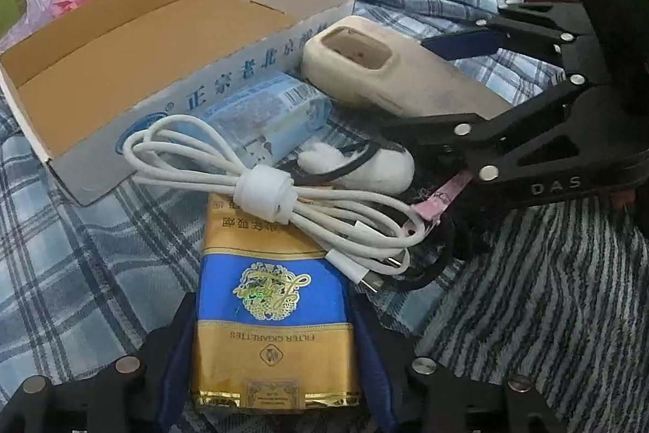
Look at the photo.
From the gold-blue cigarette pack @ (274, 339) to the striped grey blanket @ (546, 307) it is 0.12 m.
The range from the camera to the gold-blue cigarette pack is 0.10 m.
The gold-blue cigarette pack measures 0.05 m across.
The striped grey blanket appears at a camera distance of 0.10 m.
